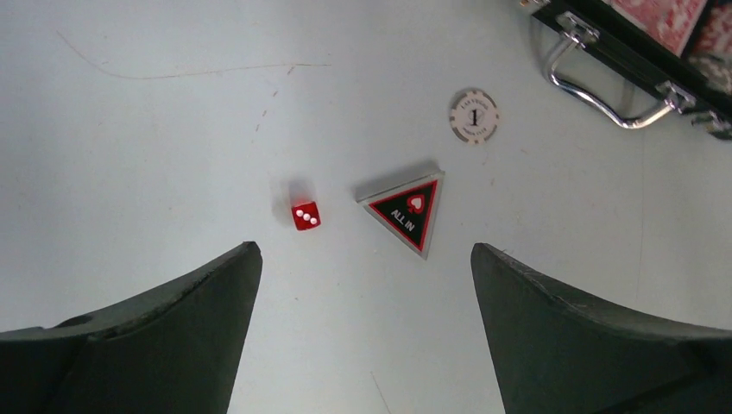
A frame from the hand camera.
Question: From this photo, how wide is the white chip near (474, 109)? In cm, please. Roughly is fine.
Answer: 4 cm.

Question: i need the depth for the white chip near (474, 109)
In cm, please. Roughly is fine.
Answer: 29 cm.

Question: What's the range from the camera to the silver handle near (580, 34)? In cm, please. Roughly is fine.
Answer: 27 cm.

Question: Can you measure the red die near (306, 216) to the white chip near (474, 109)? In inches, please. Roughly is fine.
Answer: 6 in.

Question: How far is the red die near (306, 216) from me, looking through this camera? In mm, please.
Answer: 254 mm.

